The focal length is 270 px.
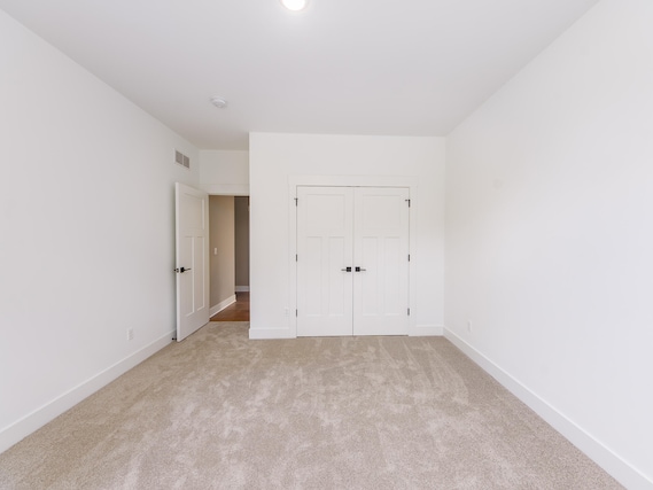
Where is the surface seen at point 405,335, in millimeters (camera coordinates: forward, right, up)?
(3478, 1029, -1167)

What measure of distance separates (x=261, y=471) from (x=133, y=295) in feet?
6.96

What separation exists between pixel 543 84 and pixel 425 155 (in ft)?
5.23

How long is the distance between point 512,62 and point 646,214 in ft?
4.70

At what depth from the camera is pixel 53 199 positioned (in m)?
1.98

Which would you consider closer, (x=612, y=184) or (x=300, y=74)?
(x=612, y=184)

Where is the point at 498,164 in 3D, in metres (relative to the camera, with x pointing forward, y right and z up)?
(2.38, 1.54, 0.71)

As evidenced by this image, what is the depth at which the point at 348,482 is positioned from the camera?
4.60 feet

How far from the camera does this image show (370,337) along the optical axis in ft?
11.2

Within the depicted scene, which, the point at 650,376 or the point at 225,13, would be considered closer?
the point at 650,376

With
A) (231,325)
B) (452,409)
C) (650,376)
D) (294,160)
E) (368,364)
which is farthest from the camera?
(231,325)

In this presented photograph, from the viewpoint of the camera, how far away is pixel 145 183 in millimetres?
2921

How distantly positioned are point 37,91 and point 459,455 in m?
3.52

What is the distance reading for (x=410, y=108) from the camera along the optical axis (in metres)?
2.70

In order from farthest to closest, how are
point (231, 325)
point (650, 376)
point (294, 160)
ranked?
point (231, 325)
point (294, 160)
point (650, 376)

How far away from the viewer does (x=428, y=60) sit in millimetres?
1977

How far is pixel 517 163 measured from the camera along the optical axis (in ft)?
7.02

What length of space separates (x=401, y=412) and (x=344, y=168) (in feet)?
8.69

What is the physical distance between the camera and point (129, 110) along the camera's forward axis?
2699 millimetres

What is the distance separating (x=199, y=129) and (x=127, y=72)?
3.46 feet

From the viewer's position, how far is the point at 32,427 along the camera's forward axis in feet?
5.94

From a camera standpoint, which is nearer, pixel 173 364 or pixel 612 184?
pixel 612 184

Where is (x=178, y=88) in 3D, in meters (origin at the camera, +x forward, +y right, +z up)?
(2.44, -1.29, 1.37)
